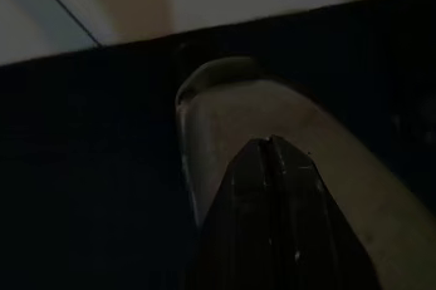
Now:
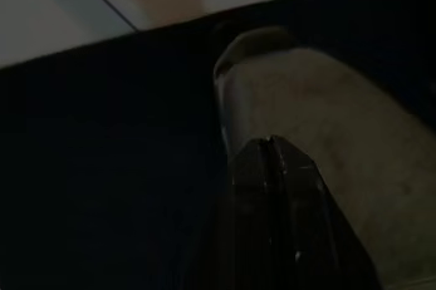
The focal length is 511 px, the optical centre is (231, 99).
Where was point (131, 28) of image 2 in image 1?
[94, 42]
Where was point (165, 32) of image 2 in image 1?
[129, 47]
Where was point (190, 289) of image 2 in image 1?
on the gripper
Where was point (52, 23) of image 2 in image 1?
[13, 32]
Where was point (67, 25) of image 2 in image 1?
[29, 35]
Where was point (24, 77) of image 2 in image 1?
out of view
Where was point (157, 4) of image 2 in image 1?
[123, 20]
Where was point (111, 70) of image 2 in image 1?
[72, 83]
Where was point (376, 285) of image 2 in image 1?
on the gripper
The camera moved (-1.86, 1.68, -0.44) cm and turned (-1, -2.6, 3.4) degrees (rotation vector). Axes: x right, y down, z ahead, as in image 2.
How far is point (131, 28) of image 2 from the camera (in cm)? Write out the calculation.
Match in image 1: (94, 42)
Lens distortion: small
Without the rotation = (94, 42) rotated by (1, 2.6, -3.4) degrees = (115, 41)
Parallax in x = 115 - 131 = -16 px
Pixels from centre = 115 - 231 = -116 px
Depth = (focal length * move right - pixels from centre * move ahead) / parallax = (511 * (-1.86) - (-116) * (-0.44)) / (-16) = (-950.46 - 51.04) / (-16) = -1001.5 / (-16) = 62.6 cm
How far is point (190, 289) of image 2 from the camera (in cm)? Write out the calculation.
Match in image 1: it moves with the camera, so can't triangulate
Estimated depth ~ 7.4 cm
